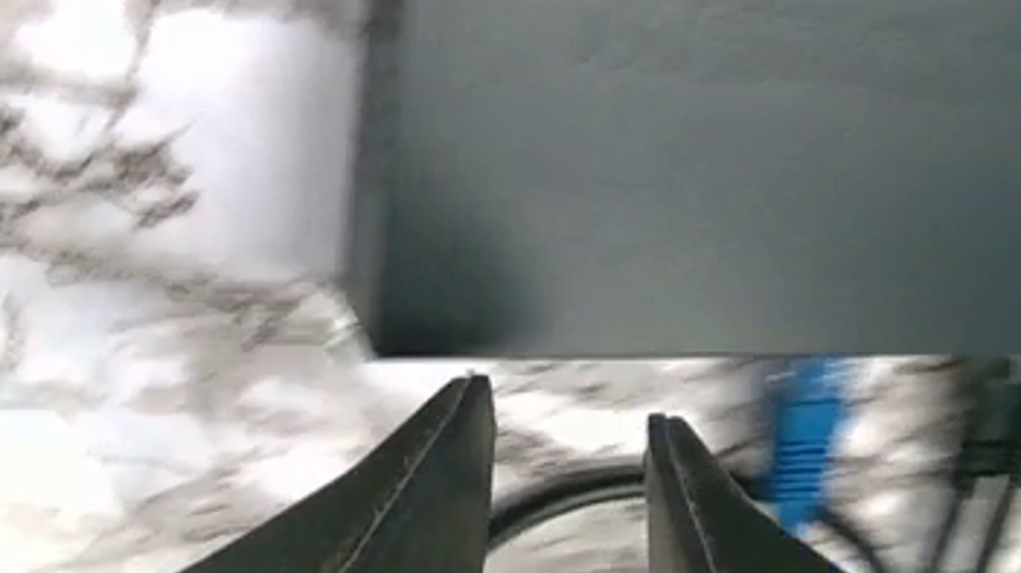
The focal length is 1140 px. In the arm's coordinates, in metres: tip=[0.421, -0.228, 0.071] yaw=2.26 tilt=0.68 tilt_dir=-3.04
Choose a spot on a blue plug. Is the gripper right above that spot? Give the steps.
Blue plug: at (804, 434)
Going straight down, the gripper lands at: (500, 386)
Error right in the image ≈ 0.062 m
Error up in the image ≈ -0.027 m
Image right, in the arm's axes = (cos(yaw), sin(yaw)) = (cos(2.26), sin(2.26)) = (-0.636, 0.772)
Image up, in the arm's axes = (-sin(yaw), cos(yaw)) = (-0.772, -0.636)
Move = error right * image right + error up * image up = 0.062 * (-0.636, 0.772) + (-0.027) * (-0.772, -0.636) = (-0.019, 0.065) m
Goal = tip + move = (0.421, -0.228) + (-0.019, 0.065) = (0.402, -0.163) m
Length of the move = sqrt((-0.019)^2 + 0.065^2) = 0.068 m
Lined up (within 0.02 m)? 0.068 >= 0.02, so no
